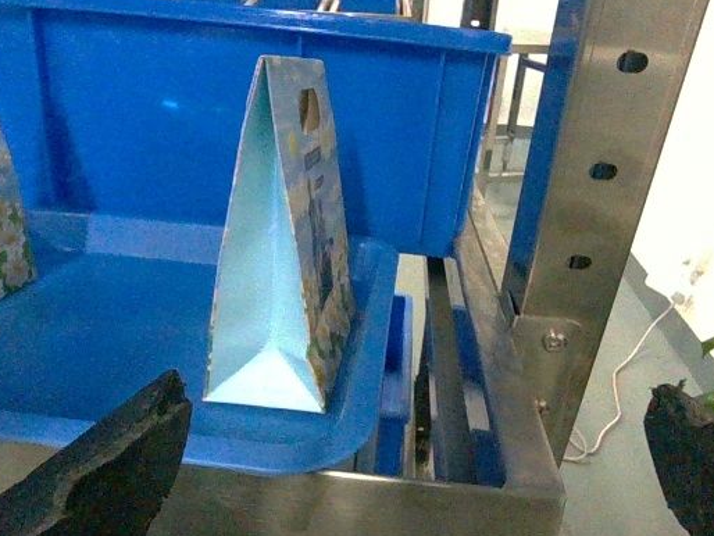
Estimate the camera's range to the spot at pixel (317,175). 28 cm
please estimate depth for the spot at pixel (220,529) 20 cm
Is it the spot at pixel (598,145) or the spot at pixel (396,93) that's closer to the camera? the spot at pixel (598,145)
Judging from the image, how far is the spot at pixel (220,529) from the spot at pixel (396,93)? 30 cm
